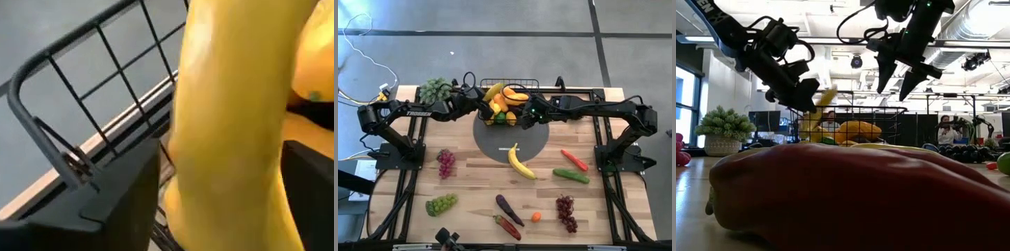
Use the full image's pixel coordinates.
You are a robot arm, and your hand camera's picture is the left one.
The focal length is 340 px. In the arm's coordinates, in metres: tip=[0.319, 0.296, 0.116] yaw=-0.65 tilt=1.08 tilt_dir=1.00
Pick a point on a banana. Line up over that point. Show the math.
Banana: at (241, 85)
Where the gripper would land: (228, 156)
Gap right in the picture ≈ 0.006 m
Gap up in the picture ≈ 0.002 m
Picture right, in the arm's axes = (cos(yaw), sin(yaw)) = (cos(-0.65), sin(-0.65)) = (0.796, -0.605)
Picture up, in the arm's axes = (-sin(yaw), cos(yaw)) = (0.605, 0.796)
Move = gap right × picture right + gap up × picture up = 0.006 × (0.796, -0.605) + 0.002 × (0.605, 0.796) = (0.006, -0.002) m
Goal = tip + move = (0.319, 0.296) + (0.006, -0.002) = (0.325, 0.294) m
Length of the move = √(0.006² + (-0.002)²) = 0.006 m
Lined up before moving (within 0.02 m)? 0.006 < 0.02, so yes
